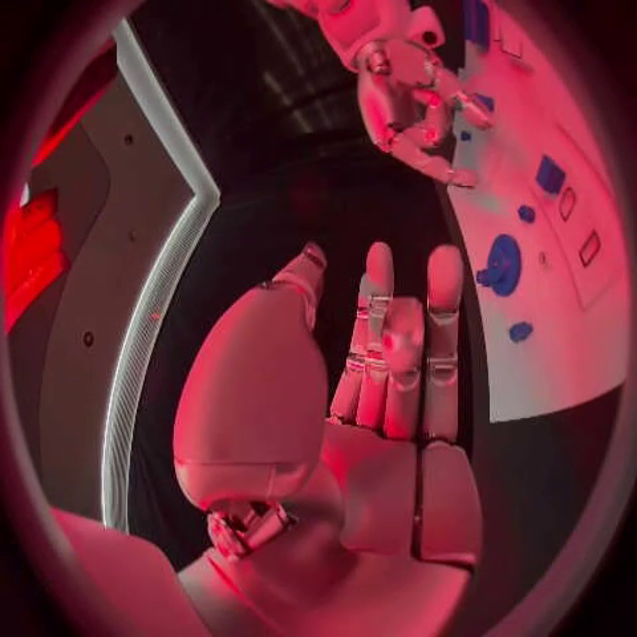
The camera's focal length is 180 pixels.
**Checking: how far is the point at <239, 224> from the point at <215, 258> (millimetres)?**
251 mm.

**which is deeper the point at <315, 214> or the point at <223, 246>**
The point at <223, 246>.

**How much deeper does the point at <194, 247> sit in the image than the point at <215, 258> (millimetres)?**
196 mm.

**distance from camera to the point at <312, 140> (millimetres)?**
1162 mm.

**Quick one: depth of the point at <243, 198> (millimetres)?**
1260 mm.

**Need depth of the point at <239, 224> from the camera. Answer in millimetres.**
1127 mm.

